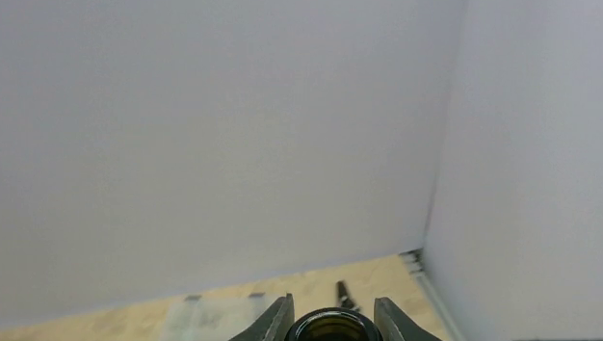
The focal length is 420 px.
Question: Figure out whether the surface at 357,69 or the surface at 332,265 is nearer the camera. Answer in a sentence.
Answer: Checking the surface at 332,265 against the surface at 357,69, the one with less depth is the surface at 357,69.

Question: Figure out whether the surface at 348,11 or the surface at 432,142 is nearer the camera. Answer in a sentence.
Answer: Checking the surface at 432,142 against the surface at 348,11, the one with less depth is the surface at 348,11.

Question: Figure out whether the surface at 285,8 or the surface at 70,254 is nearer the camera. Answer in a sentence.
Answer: Checking the surface at 70,254 against the surface at 285,8, the one with less depth is the surface at 285,8.

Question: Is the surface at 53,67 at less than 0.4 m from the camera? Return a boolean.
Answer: false

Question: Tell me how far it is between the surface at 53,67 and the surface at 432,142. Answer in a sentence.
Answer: The distance of the surface at 53,67 from the surface at 432,142 is about 0.622 m.

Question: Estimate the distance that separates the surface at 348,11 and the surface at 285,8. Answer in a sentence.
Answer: The distance from the surface at 348,11 to the surface at 285,8 is 0.095 m.

